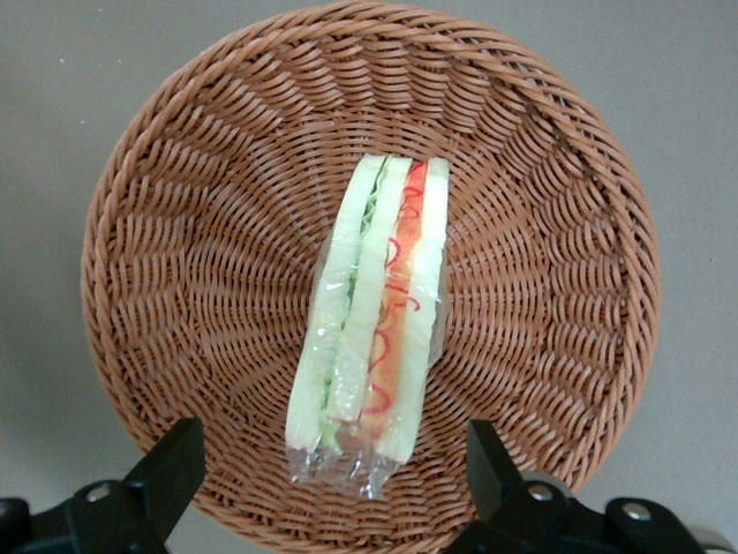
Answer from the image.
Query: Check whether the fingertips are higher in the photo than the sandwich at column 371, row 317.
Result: no
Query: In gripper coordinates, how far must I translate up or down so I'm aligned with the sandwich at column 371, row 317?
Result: up 0.036m
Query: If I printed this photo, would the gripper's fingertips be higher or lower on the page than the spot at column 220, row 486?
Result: higher
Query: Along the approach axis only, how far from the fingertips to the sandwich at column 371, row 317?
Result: about 0.018m
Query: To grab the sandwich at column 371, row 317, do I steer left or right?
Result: right
